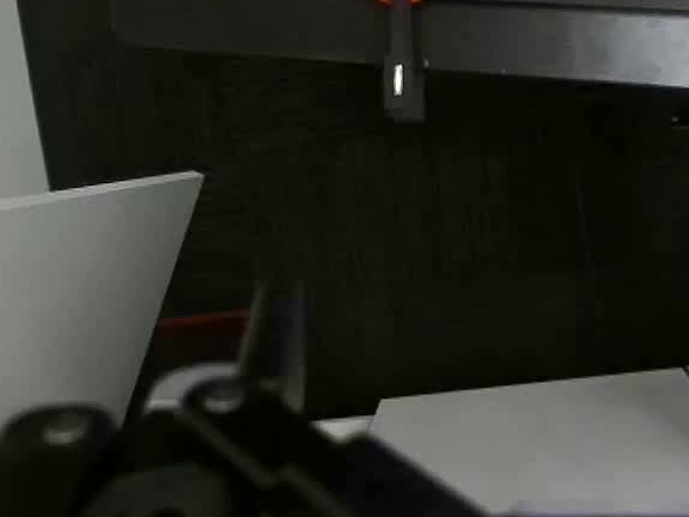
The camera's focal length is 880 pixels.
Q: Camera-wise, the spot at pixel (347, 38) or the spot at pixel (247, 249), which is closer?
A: the spot at pixel (347, 38)
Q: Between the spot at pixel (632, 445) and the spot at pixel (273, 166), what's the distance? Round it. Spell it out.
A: two feet
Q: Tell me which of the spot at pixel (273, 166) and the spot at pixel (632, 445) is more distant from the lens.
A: the spot at pixel (273, 166)
